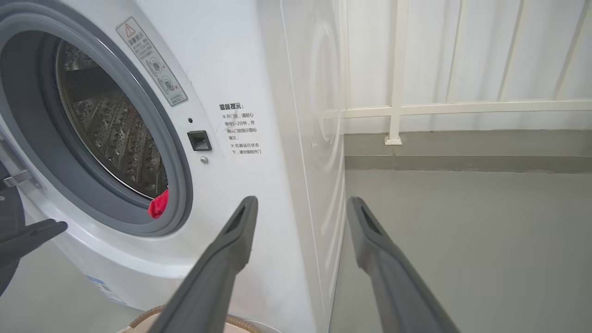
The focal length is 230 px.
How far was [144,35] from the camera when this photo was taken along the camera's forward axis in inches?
7.51

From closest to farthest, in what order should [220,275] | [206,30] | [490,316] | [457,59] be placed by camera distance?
[220,275] → [206,30] → [490,316] → [457,59]

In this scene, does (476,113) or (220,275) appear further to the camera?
(476,113)

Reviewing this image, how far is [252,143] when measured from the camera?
19.7 cm

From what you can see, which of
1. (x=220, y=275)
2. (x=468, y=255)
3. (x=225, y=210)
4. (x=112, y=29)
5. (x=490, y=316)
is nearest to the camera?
(x=220, y=275)

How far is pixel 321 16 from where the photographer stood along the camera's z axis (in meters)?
0.31

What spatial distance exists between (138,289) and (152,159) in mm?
318

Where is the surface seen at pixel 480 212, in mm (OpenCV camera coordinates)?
(559, 140, 664)

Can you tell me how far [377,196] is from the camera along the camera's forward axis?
806mm

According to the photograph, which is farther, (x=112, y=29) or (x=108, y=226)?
(x=108, y=226)

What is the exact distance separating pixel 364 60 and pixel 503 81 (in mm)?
514

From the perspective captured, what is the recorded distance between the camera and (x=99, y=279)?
1.653 ft

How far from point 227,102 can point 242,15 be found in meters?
0.06

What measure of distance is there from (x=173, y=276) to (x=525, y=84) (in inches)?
48.37

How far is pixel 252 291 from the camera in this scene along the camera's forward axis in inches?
12.94

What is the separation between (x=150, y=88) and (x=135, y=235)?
0.916ft

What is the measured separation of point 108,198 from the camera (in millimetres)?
406

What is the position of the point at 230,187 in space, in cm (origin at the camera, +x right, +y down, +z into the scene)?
(-7.4, 2.5, 25.5)

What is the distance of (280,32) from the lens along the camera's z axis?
177mm

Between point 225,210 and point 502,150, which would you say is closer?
point 225,210

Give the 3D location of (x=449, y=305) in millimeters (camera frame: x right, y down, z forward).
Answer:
(322, 294, 457)

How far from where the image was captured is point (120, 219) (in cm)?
38.0

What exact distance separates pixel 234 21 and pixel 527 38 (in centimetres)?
105.6
